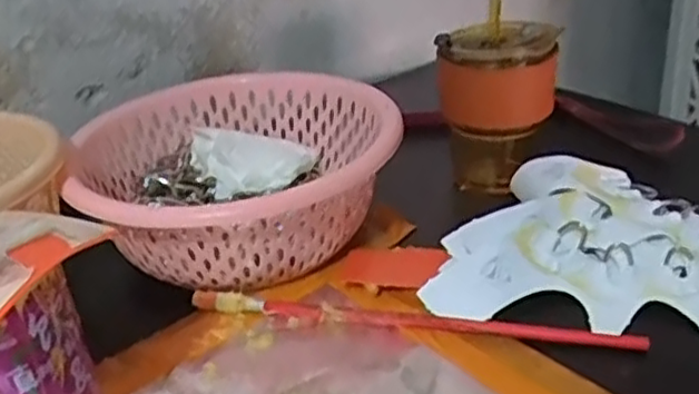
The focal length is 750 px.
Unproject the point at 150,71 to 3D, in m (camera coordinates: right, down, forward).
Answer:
(-0.170, -0.107, 0.636)

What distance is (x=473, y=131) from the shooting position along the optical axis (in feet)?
1.77

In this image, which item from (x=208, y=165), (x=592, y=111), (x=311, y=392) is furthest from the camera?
(x=592, y=111)

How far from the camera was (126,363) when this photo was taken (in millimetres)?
429

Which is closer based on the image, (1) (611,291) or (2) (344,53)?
(1) (611,291)

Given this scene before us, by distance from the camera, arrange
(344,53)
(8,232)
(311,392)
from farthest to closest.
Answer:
(344,53), (311,392), (8,232)

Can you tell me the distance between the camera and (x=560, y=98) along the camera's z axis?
2.177 feet

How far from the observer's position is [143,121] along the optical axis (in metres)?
0.57

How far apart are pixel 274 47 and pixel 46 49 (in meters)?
0.20

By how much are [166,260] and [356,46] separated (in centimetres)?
37.9

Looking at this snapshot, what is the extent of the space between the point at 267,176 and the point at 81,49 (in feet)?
0.64

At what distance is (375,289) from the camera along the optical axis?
46.1 cm

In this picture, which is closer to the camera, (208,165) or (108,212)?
(108,212)

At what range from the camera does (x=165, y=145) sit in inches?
23.05

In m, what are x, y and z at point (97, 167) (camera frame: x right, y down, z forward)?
(-0.178, -0.021, 0.528)

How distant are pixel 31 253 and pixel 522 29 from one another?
0.38 m

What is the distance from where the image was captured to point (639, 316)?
42.7cm

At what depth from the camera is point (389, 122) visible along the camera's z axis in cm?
51.3

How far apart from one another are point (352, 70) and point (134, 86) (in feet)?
0.76

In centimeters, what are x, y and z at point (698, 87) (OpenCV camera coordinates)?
(37.9, -11.9, 80.9)

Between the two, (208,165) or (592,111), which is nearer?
(208,165)

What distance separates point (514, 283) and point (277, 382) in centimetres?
15.3

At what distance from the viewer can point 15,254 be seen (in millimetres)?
301
